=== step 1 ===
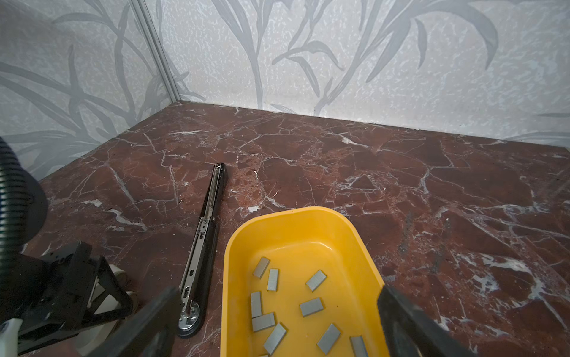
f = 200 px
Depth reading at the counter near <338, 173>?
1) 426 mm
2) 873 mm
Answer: 1
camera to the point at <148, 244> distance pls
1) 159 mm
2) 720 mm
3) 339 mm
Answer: 3
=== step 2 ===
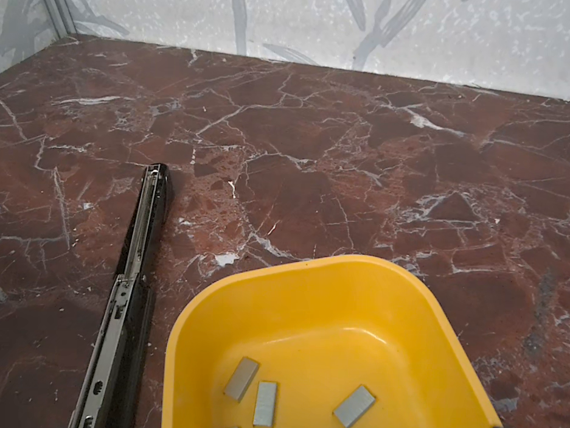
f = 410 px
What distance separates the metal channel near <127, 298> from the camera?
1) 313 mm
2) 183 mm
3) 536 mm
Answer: 1
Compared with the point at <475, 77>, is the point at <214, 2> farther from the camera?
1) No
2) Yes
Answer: 2
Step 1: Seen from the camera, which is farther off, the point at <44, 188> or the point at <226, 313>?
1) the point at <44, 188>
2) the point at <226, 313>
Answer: 1
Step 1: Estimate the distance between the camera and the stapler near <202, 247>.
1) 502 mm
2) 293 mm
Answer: 2
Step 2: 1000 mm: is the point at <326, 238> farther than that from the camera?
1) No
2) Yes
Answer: 1
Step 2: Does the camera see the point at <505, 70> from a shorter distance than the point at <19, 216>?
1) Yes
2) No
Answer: 2
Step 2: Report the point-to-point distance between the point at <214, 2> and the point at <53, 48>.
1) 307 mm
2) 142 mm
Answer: 1
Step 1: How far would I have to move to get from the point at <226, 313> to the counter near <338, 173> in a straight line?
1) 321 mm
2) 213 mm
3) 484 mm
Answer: 1
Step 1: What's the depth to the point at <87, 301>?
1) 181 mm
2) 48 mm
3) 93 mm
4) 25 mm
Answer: 1
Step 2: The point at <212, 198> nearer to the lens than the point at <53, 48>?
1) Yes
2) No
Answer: 1
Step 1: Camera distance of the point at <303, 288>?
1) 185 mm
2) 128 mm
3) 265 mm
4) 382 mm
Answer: 3
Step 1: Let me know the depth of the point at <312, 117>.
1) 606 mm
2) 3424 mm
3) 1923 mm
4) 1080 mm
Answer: 1
